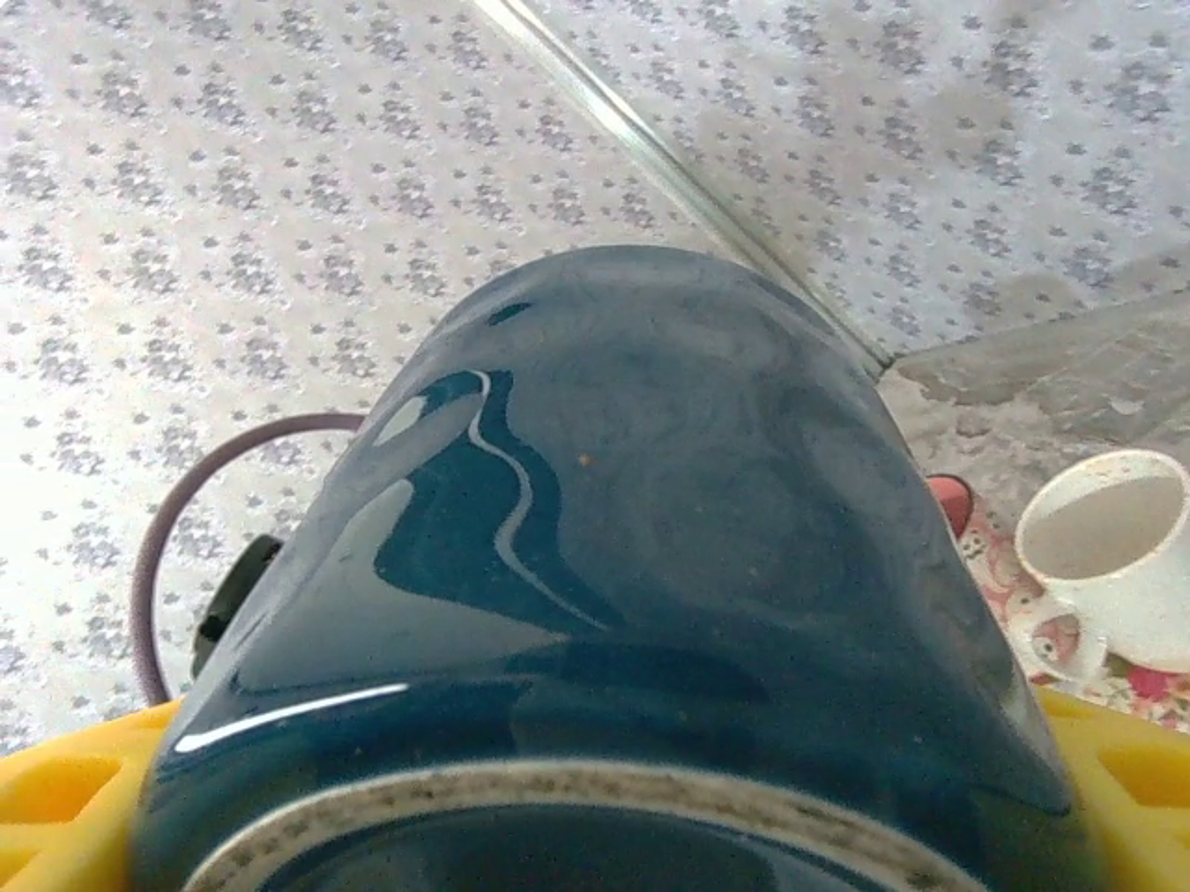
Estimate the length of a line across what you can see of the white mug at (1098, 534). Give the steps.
Actual size ≈ 12.4 cm
Edges: (1098, 456), (1098, 673)
Size in the image = 673 - 456 = 217 px
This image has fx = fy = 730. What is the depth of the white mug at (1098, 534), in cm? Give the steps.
Distance from the camera = focal length × actual size / size in the image = 730 × 12.4 / 217 = 41.7 cm
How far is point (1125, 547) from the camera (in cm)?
41.4
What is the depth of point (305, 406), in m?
0.734
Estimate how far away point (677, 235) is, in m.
0.877
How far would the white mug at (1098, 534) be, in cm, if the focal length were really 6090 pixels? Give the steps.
Distance from the camera = focal length × actual size / size in the image = 6090 × 12.4 / 217 = 348.0 cm
